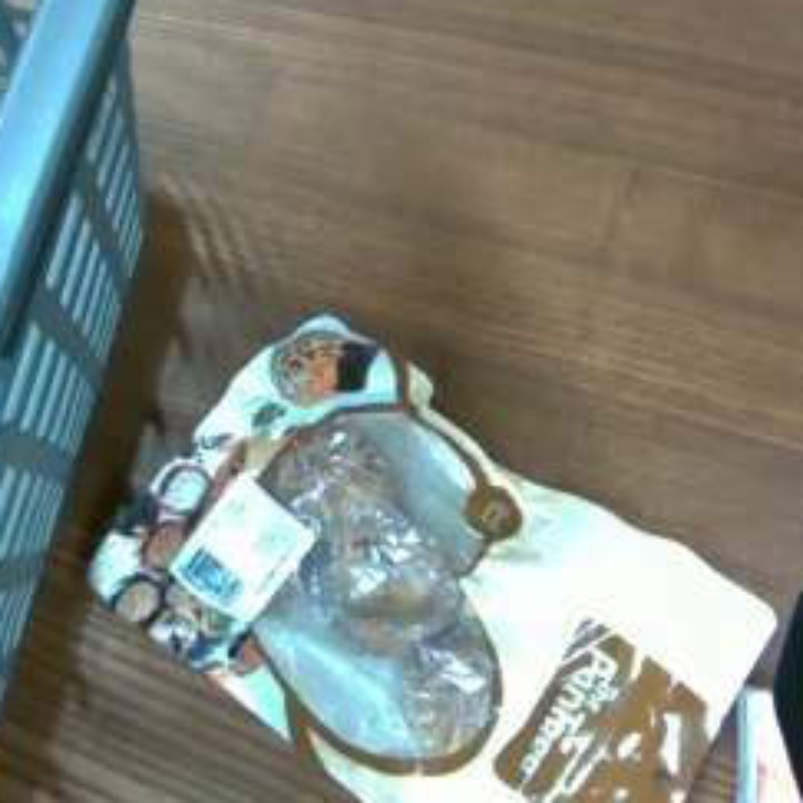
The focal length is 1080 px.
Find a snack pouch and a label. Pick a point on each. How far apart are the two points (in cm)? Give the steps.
Snack pouch: at (490, 649), depth ≈ 40.1 cm
Label: at (249, 543), depth ≈ 41.8 cm
Offset across the image ≈ 9.7 cm
Depth offset = 41.8 - 40.1 = 1.7 cm
Distance = √(offset across the image² + depth offset²) = √(9.7² + 1.7²) = 9.8 cm
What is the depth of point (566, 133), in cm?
48.3
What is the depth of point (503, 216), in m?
0.475
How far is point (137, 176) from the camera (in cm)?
38.9
